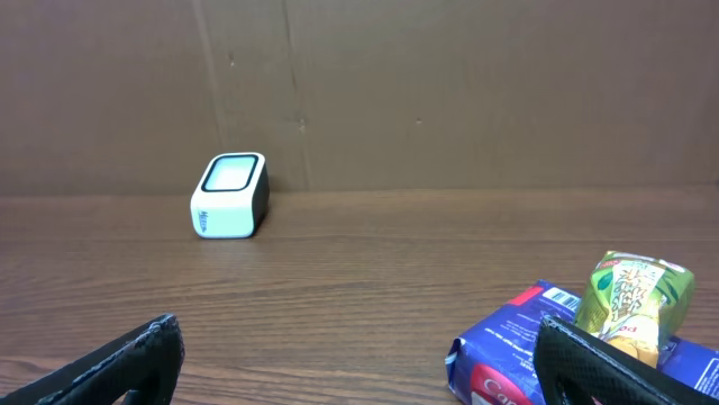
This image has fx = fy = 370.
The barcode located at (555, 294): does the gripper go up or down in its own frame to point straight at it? down
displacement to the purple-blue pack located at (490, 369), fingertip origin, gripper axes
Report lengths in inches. 3.4 in to the right, 4.9 in down and 3.7 in forward
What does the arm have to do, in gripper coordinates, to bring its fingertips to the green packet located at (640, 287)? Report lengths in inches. 6.6 in to the right, 2.5 in down and 4.0 in forward
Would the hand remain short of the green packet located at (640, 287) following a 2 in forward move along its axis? yes
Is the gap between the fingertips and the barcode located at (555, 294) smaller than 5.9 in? no
